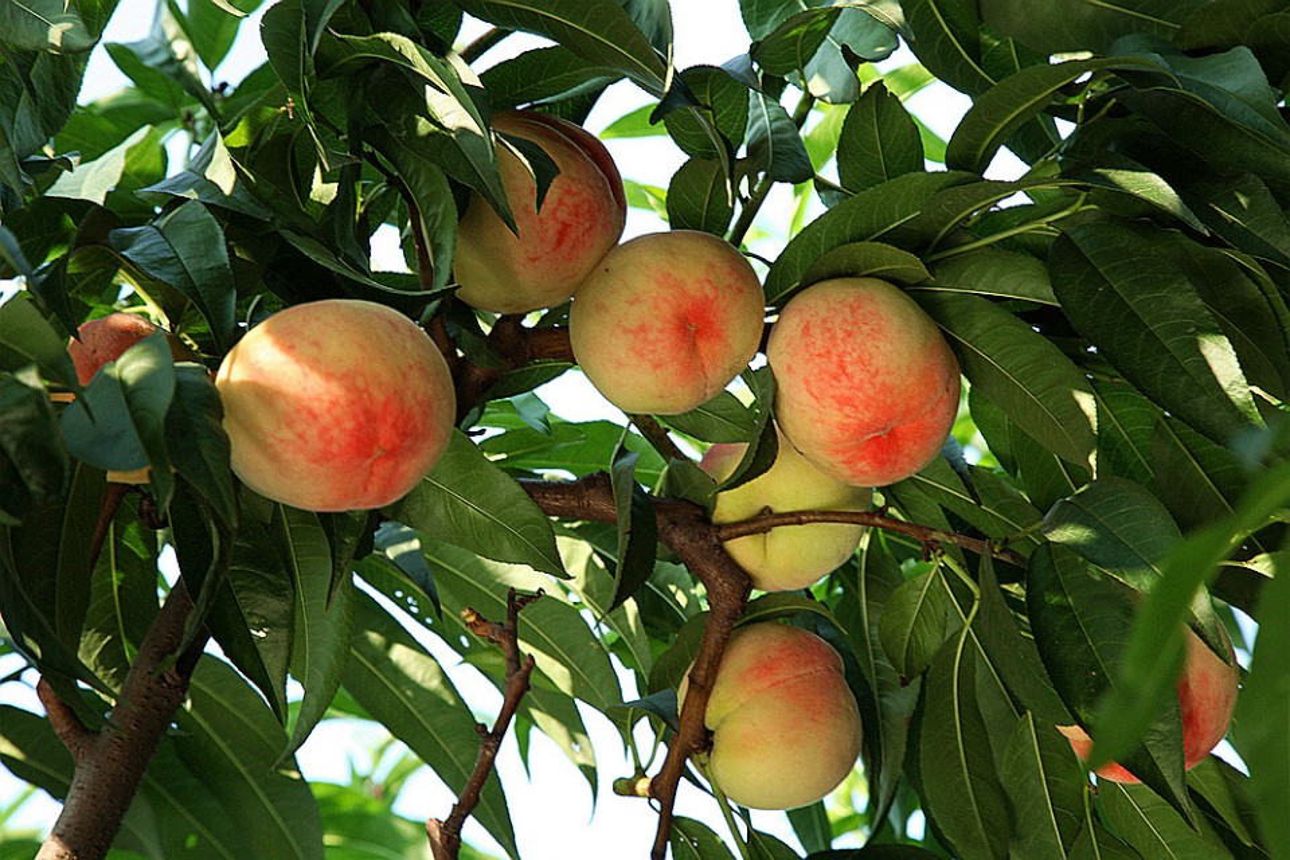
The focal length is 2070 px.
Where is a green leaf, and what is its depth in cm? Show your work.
Location: (315, 616)
Opposite edges: (298, 747), (307, 511)
Span in the image = √((307 − 298)² + (747 − 511)²) = 236 px
Actual span ≈ 8.4 cm
Distance = focal length × actual span ÷ span in the image = 2070 × 8.4 ÷ 236 = 73.7 cm
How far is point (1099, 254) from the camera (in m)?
0.737
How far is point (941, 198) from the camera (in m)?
0.752
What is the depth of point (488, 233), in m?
0.741
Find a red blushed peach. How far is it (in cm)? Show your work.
Location: (336, 405)
Opposite edges: (226, 410), (454, 402)
Span in the image = √((454 − 226)² + (410 − 402)²) = 228 px
Actual span ≈ 7.4 cm
Distance = focal length × actual span ÷ span in the image = 2070 × 7.4 ÷ 228 = 67.2 cm
